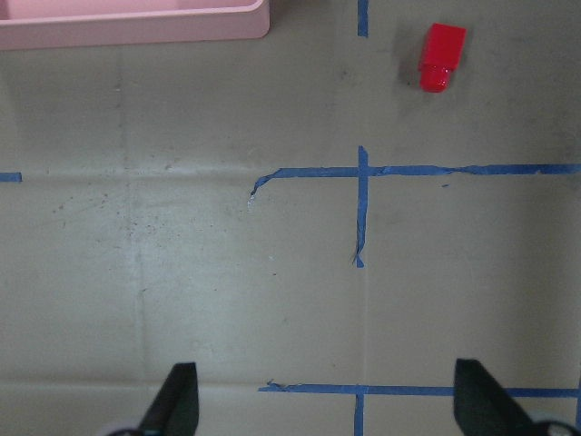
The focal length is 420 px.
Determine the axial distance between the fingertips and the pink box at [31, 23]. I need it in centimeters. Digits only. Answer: 21.4
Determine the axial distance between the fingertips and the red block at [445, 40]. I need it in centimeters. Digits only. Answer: 25.1
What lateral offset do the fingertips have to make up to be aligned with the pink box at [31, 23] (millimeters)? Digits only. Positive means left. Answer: +232
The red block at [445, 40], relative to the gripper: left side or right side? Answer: right
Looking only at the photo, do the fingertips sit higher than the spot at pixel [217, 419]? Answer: yes
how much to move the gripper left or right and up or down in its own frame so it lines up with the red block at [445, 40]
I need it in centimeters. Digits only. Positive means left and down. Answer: [-12.8, -19.5]
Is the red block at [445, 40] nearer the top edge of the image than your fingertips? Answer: yes
